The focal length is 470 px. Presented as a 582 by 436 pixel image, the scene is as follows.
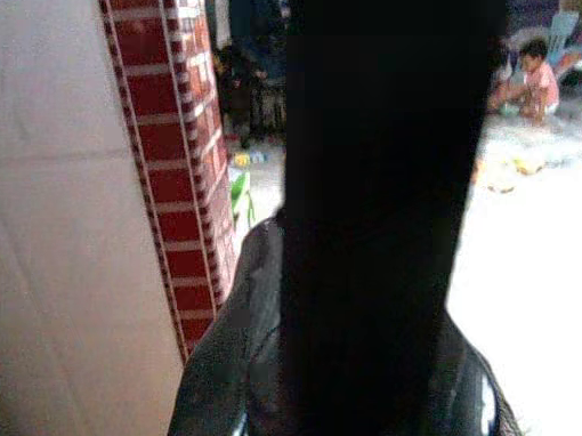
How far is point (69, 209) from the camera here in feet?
1.767

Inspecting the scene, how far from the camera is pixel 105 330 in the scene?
0.616 metres

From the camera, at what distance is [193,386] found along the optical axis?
2.50 inches

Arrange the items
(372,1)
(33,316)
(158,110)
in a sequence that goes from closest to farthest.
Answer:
(372,1)
(158,110)
(33,316)

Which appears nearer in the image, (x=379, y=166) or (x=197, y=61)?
(x=379, y=166)

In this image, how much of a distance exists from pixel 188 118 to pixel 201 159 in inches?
1.87

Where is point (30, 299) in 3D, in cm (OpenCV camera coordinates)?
(-34.1, 10.7, 60.0)

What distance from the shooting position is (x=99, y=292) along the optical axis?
0.590 metres

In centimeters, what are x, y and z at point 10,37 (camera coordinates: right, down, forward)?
(-27.3, -17.6, 45.6)

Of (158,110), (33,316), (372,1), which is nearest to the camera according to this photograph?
(372,1)

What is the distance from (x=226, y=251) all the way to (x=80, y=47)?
0.294m

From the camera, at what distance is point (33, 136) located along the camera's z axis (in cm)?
50.0

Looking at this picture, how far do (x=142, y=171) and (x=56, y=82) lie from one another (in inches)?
4.74

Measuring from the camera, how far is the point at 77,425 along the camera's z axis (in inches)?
27.72

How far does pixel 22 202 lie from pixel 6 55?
0.164m

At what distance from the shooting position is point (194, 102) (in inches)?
19.65

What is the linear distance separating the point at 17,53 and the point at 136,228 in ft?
0.701

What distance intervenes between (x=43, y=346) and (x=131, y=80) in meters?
0.401

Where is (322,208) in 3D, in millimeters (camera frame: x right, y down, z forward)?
(4, -1, 53)

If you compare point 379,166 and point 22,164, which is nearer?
point 379,166

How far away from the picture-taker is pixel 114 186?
0.523 metres

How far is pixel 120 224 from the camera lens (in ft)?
1.785
